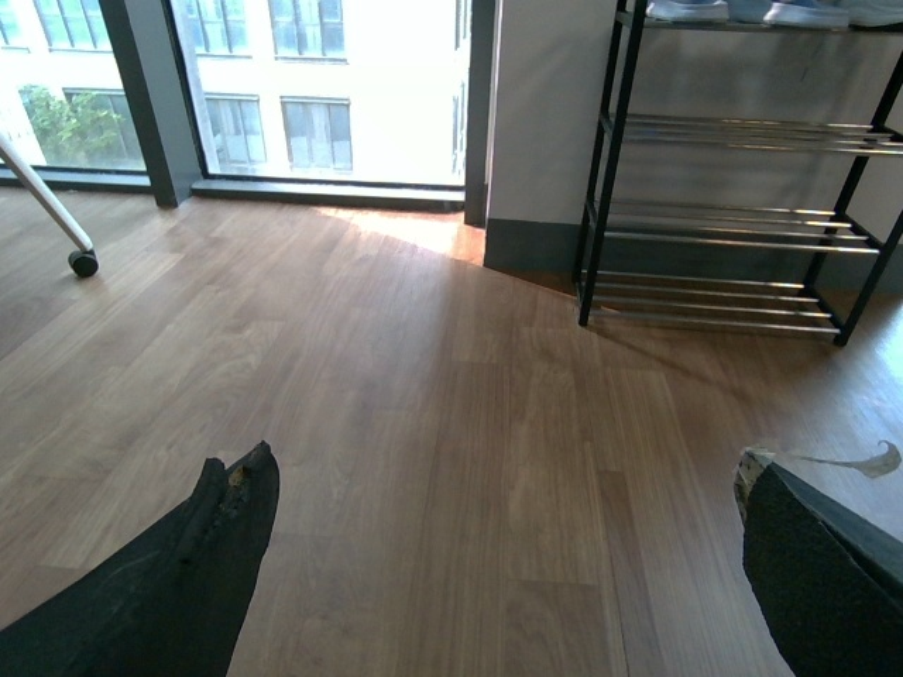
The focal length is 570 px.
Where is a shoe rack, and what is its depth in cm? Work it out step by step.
Location: (782, 233)
Edges: (592, 159), (850, 201)
Size in pixels = √((850 − 592)² + (201 − 159)²) = 261 px
Real size ≈ 51.6 cm
Depth = focal length × real size / size in pixels = 570 × 51.6 / 261 = 112.7 cm
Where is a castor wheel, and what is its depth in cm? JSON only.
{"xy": [82, 261], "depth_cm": 122.4}
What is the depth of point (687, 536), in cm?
68.5
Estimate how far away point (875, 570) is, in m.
0.070
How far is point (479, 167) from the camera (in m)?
1.413
